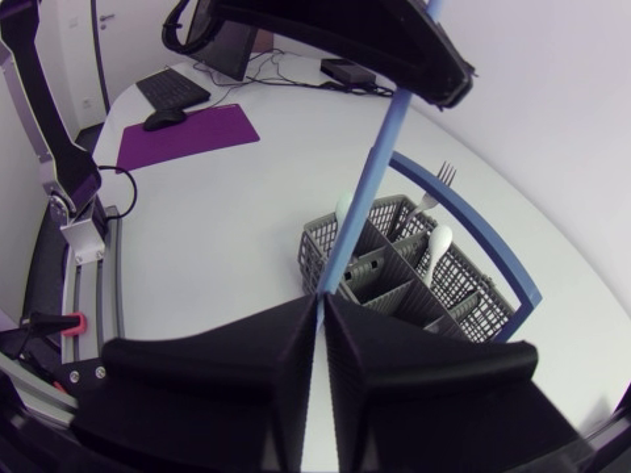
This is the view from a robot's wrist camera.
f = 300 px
Question: Is the point at <459, 259> farther from the camera than the point at <380, 65>, or is it the other way around? Reply in plain English.
Answer: Comparing how far the point at <459, 259> and the point at <380, 65> are from the camera, the farther is the point at <459, 259>.

Question: Is the point at <159, 82> farther from the camera than the point at <456, 309>, or is it the other way around? Reply in plain English.
Answer: Comparing how far the point at <159, 82> and the point at <456, 309> are from the camera, the farther is the point at <159, 82>.

Question: Is the point at <287, 19> farther from the camera than the point at <87, 112>, or is it the other way around? Reply in plain English.
Answer: Comparing how far the point at <287, 19> and the point at <87, 112> are from the camera, the farther is the point at <87, 112>.

